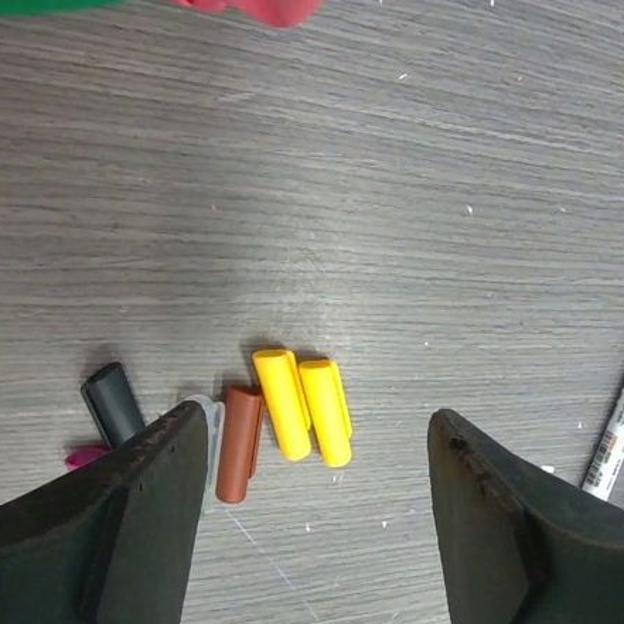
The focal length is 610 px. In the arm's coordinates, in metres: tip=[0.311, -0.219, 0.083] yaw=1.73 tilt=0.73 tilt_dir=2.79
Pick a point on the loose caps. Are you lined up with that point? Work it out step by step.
Loose caps: pixel (303, 409)
Going straight down, the gripper lands at: (239, 351)
Offset right in the picture ≈ 0.021 m
Offset up in the picture ≈ -0.023 m
Picture right, in the arm's axes = (cos(yaw), sin(yaw)) = (cos(1.73), sin(1.73)) = (-0.159, 0.987)
Picture up, in the arm's axes = (-sin(yaw), cos(yaw)) = (-0.987, -0.159)
Move = offset right · picture right + offset up · picture up = 0.021 · (-0.159, 0.987) + (-0.023) · (-0.987, -0.159) = (0.019, 0.024) m
Goal = tip + move = (0.311, -0.219) + (0.019, 0.024) = (0.330, -0.195) m
Length of the move = √(0.019² + 0.024²) = 0.031 m
Lined up (within 0.02 m)? 0.031 ≥ 0.02, so no
